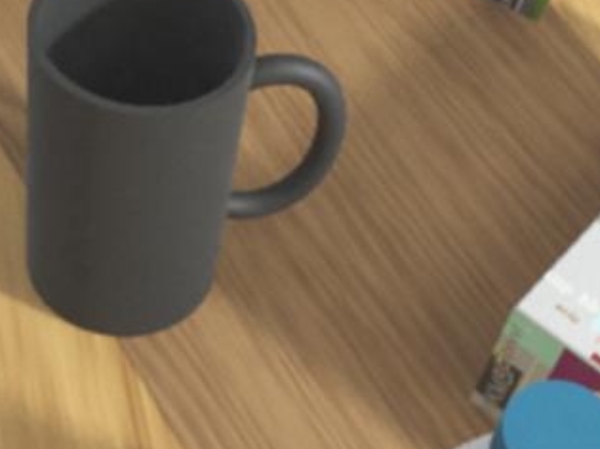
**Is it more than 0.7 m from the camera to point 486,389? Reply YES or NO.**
NO.

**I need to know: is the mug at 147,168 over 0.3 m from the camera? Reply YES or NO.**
YES.

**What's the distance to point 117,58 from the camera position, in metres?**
0.477

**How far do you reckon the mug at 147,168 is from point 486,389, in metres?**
0.144

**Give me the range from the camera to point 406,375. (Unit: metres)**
0.503

